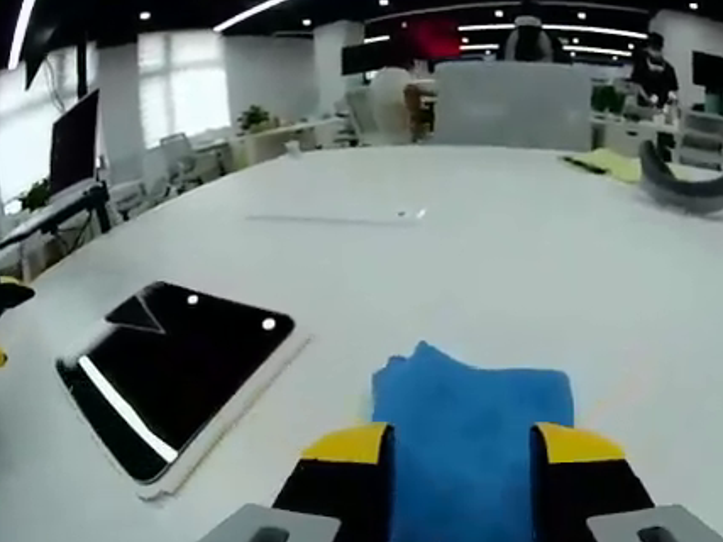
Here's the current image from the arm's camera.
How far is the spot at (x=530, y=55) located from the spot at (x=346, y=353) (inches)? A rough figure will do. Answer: 92 in
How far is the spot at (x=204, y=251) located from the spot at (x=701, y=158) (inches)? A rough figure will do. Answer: 126 in
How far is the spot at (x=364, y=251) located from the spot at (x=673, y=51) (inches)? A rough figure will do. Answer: 231 in
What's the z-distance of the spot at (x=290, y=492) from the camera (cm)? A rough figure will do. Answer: Maybe 7 cm.
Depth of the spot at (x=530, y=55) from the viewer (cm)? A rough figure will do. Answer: The camera is 178 cm from the spot at (x=530, y=55).
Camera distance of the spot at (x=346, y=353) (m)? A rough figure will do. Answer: 0.26 m, roughly.
